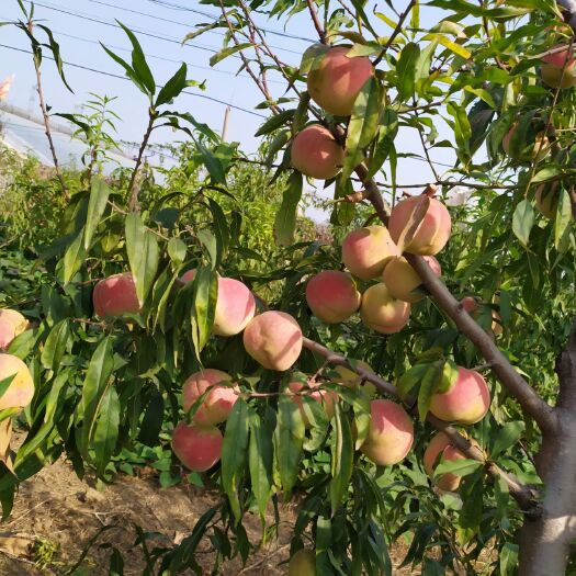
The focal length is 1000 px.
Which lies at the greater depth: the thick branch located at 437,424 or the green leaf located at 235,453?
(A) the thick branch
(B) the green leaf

(A) the thick branch

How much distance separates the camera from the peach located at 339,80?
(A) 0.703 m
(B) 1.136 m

(B) 1.136 m

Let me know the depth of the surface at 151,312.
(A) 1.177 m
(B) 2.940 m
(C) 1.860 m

(A) 1.177 m

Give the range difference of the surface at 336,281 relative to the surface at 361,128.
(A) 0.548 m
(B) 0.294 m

(B) 0.294 m

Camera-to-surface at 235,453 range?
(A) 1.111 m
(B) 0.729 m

(A) 1.111 m

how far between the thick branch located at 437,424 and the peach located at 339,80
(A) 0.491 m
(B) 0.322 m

(A) 0.491 m

